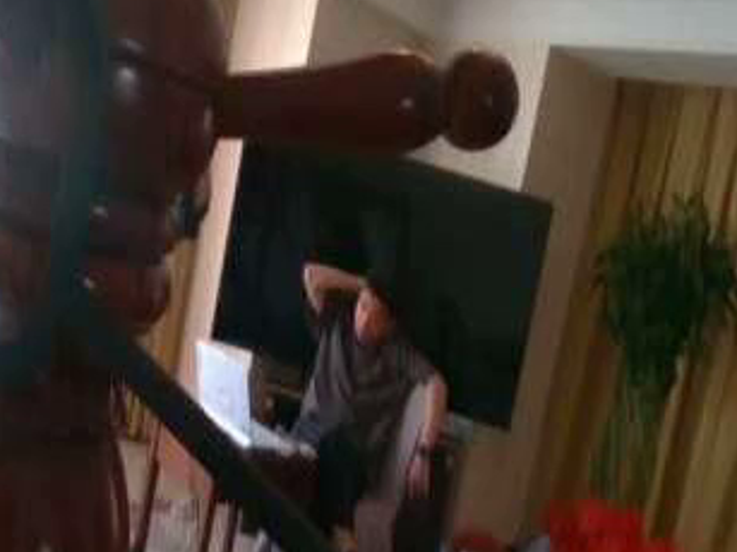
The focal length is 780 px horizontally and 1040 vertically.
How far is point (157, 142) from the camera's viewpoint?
0.849ft

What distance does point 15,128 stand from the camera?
9.35 inches

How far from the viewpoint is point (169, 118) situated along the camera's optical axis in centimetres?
26.0

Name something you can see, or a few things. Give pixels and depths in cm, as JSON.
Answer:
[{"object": "coat stand", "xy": [20, 481], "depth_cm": 24.8}]

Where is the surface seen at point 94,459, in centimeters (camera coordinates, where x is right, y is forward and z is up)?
(-9.8, 26.6, -4.9)

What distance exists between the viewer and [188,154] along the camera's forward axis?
0.268 m

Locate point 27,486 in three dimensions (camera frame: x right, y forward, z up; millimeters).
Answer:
(-115, 249, -53)

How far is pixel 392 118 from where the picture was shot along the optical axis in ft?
1.020

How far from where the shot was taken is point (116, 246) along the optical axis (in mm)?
259

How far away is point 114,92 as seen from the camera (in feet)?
0.807

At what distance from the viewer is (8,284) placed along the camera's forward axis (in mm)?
246
